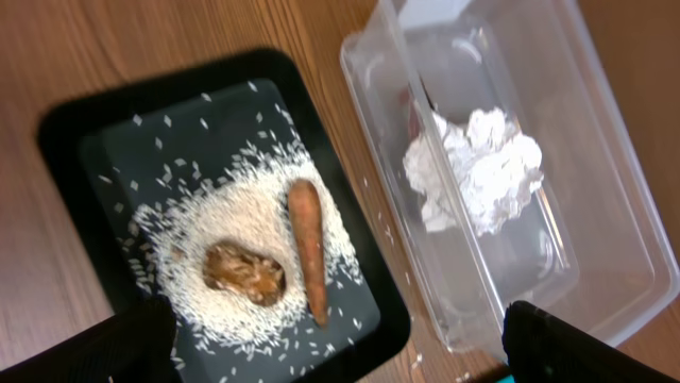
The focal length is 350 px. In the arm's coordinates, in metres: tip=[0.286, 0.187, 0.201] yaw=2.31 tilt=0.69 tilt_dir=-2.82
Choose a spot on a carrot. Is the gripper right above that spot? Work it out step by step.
Carrot: at (303, 196)
Where the gripper would land: (262, 272)
Gap right in the image ≈ 0.028 m
Gap up in the image ≈ 0.061 m
Image right, in the arm's axes = (cos(yaw), sin(yaw)) = (cos(2.31), sin(2.31)) = (-0.674, 0.739)
Image up, in the arm's axes = (-sin(yaw), cos(yaw)) = (-0.739, -0.674)
Move = gap right × image right + gap up × image up = 0.028 × (-0.674, 0.739) + 0.061 × (-0.739, -0.674) = (-0.064, -0.020) m
New position = tip + move = (0.286, 0.187) + (-0.064, -0.020) = (0.222, 0.167) m
Distance to move = √((-0.064)² + (-0.020)²) = 0.067 m
Lined up (within 0.02 m)? 0.067 ≥ 0.02, so no
